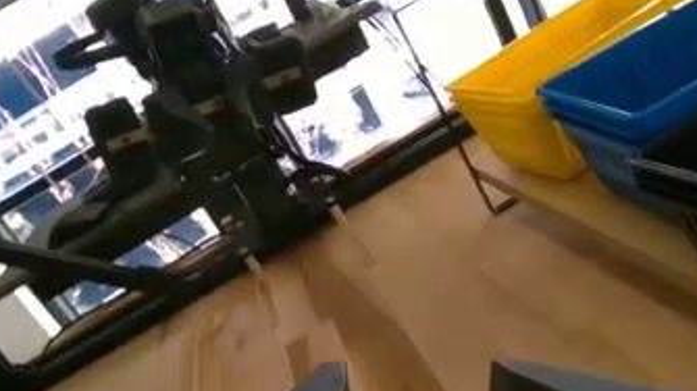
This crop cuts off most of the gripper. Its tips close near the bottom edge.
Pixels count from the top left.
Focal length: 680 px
How far ahead, along the approach direction, is the blue basket at pixel (687, 61) from the gripper fingers (mm)? approximately 309 mm
Work out whether, in its camera frame, the gripper shifts up or down to point straight at the blue basket at pixel (687, 61). up
lateral/vertical alignment correction for the yellow basket at pixel (498, 102)
[mm] 79 mm right; 5 mm up
how much left or right till im lined up with the blue basket at pixel (687, 61)
[mm] 176 mm right
Moving forward 700 mm along where it's aimed, does the hand stay short of the yellow basket at pixel (498, 102)? nope
